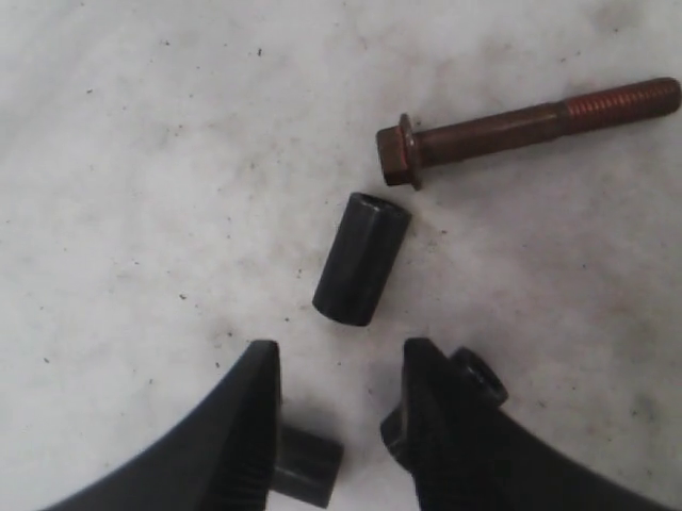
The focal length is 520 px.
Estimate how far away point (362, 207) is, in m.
0.135
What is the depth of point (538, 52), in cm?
13.6
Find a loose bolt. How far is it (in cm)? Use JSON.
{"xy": [523, 129], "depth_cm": 13.0}
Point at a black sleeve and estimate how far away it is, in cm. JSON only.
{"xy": [363, 258], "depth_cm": 13.6}
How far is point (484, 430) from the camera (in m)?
0.079
